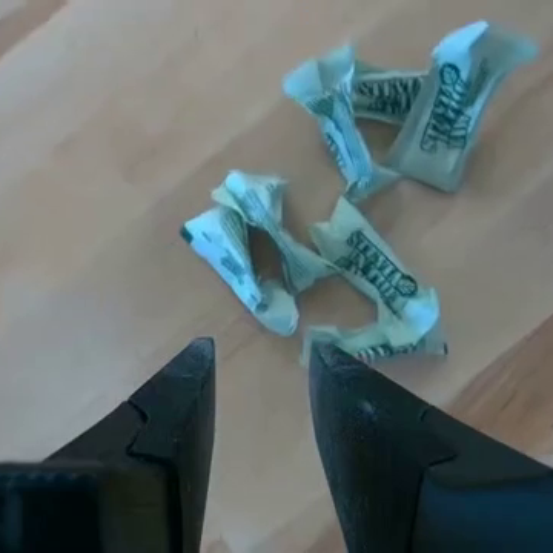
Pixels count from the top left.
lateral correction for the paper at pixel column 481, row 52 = Right.
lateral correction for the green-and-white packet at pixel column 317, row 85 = Right.
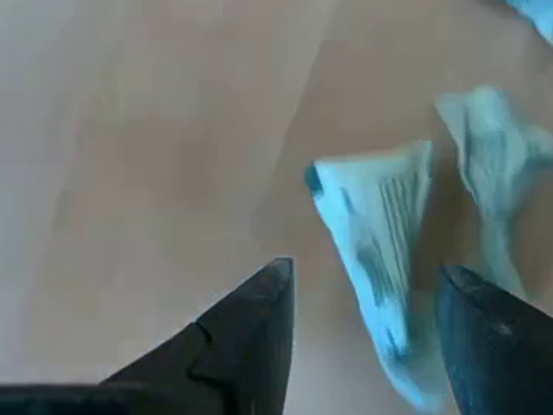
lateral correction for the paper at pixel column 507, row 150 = Right.
